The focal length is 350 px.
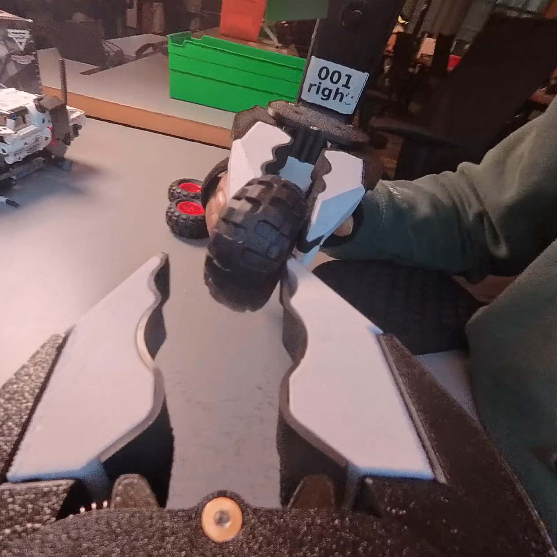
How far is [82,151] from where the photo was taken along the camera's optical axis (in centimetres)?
49.6

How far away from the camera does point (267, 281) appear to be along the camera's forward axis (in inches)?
5.09

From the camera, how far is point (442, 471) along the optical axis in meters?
0.066

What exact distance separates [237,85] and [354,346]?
2.400ft

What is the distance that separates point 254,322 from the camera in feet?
1.010

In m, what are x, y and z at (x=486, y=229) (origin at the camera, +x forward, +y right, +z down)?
(0.399, 0.208, -0.048)

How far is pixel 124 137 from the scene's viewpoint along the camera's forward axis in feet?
1.890

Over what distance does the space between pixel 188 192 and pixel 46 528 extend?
0.395m

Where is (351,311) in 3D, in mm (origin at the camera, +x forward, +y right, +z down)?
(105, 20, 10)

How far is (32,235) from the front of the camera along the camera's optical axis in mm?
319

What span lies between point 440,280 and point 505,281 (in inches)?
4.56

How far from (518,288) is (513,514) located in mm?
279

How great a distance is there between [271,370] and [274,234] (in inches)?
6.79

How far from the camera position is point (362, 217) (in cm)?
34.8

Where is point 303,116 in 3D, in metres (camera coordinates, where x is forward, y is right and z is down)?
(0.245, 0.014, -0.106)

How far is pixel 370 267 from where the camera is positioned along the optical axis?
39.1 cm

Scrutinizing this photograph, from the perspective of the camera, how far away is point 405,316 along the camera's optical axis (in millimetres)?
338
